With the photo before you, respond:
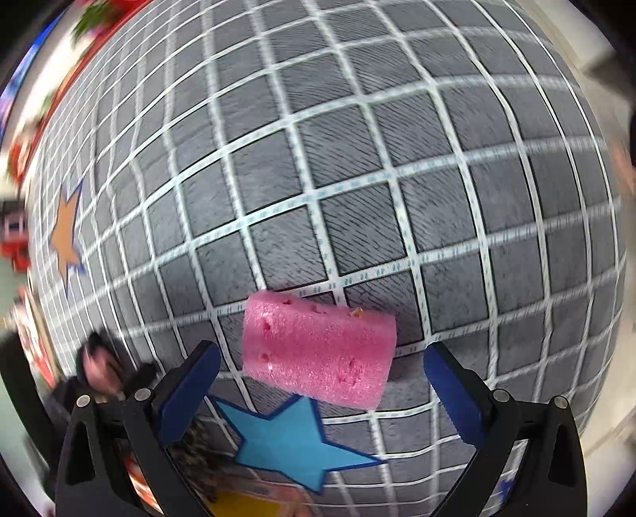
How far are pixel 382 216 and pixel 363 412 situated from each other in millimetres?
105

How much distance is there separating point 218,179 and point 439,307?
0.126m

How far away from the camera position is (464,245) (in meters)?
0.096

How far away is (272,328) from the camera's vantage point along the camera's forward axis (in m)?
0.107

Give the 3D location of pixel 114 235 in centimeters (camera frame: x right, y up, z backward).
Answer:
(-15.7, 2.8, -13.6)

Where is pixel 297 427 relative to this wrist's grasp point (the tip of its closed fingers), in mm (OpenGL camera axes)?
(-16, -61, -3)

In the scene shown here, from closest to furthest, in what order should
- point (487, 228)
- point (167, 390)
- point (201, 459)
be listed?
point (167, 390), point (487, 228), point (201, 459)

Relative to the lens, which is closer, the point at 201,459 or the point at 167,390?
the point at 167,390

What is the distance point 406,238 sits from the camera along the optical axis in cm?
10.1

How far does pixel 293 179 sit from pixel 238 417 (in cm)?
15.4

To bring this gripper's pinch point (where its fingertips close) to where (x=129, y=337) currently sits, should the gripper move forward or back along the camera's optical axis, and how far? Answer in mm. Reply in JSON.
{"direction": "forward", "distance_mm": 24}

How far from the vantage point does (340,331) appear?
10.2cm

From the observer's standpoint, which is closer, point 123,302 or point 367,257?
point 367,257

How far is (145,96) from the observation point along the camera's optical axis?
0.113 m

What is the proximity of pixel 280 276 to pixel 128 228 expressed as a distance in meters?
0.121

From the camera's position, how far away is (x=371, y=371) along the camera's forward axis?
0.100 meters

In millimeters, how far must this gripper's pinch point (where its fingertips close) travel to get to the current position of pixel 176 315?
92

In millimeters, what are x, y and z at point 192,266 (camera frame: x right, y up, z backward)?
(-72, 3, -125)

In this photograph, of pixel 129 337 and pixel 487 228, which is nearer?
pixel 487 228

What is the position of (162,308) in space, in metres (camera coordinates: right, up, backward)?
(-0.104, -0.024, -0.136)

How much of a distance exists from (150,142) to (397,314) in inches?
7.20

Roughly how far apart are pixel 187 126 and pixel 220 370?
0.493 feet

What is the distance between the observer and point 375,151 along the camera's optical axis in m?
0.097

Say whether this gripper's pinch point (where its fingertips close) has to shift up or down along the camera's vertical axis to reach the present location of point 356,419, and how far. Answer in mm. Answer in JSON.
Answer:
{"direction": "down", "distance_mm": 49}

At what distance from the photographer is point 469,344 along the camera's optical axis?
10.3 cm

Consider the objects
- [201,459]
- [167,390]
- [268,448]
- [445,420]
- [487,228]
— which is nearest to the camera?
[167,390]

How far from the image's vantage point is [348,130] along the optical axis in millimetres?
97
